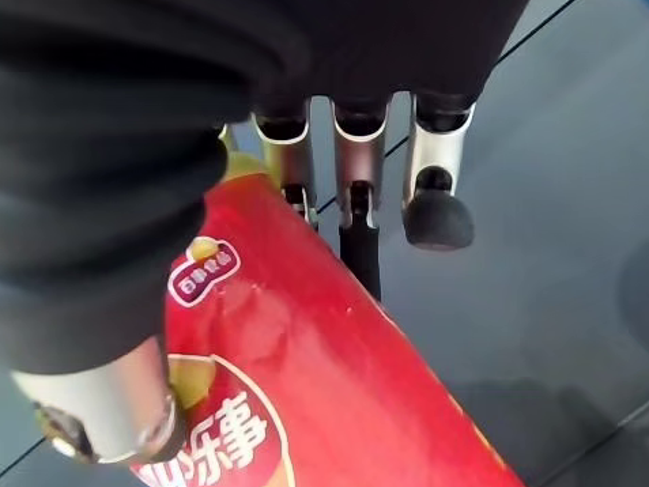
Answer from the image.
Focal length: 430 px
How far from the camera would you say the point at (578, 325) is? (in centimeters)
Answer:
Approximately 25.3 cm
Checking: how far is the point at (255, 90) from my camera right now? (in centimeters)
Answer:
Approximately 6.5 cm
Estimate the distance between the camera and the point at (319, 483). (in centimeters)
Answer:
Approximately 8.6 cm
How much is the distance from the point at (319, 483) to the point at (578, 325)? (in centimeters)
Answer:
Approximately 22.8 cm
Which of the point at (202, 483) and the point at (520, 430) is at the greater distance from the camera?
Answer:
The point at (520, 430)
